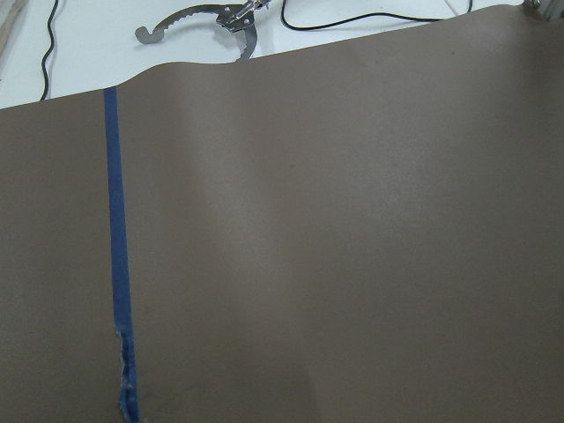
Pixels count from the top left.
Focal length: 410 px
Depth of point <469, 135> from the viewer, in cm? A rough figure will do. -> 30 cm.
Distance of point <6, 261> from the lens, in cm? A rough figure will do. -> 26 cm.
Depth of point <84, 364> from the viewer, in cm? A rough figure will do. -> 22 cm.
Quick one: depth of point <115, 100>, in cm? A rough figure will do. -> 32 cm.
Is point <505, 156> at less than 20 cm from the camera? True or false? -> False.
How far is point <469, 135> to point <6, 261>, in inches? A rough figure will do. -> 13 in.
